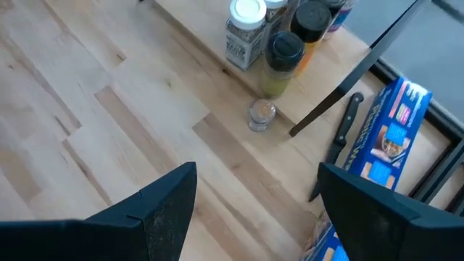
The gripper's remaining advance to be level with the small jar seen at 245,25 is 21.1 centimeters.
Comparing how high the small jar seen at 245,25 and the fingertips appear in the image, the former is higher.
